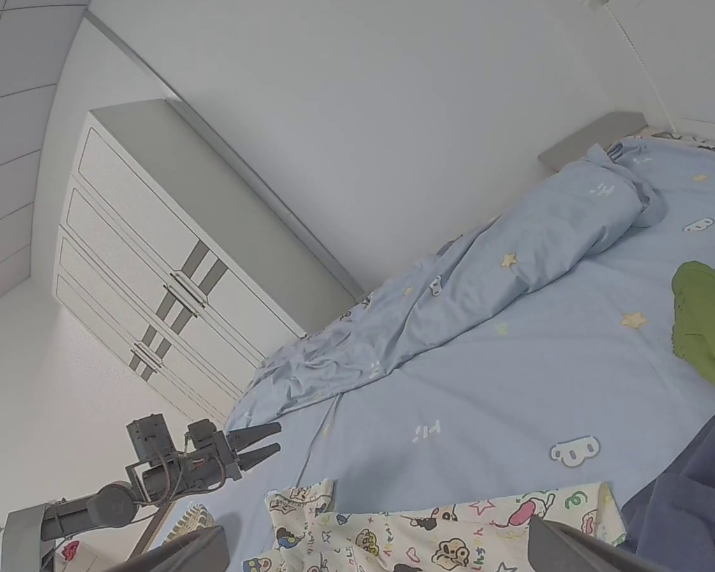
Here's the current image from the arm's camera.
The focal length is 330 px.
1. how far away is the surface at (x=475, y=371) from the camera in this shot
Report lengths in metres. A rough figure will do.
0.5 m
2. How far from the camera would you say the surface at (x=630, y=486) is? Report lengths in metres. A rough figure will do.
0.2 m
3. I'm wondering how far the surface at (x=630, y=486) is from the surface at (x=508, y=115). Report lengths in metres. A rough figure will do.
1.5 m
